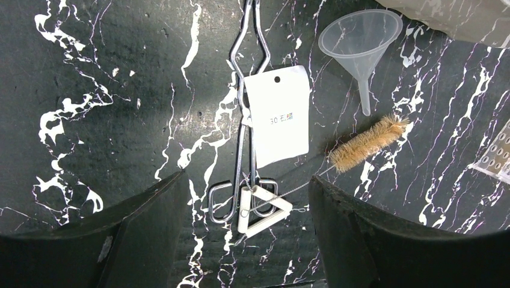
- Camera distance of the brush at (385,132)?
- 28.1 centimetres
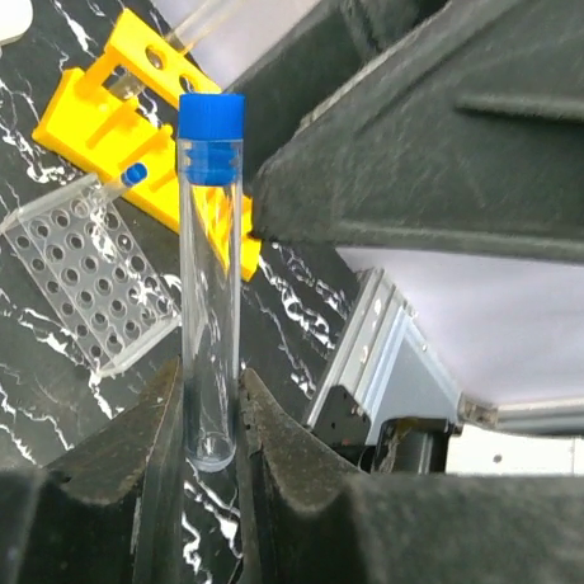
- Camera distance of the yellow peg rack?
- 44.8 centimetres
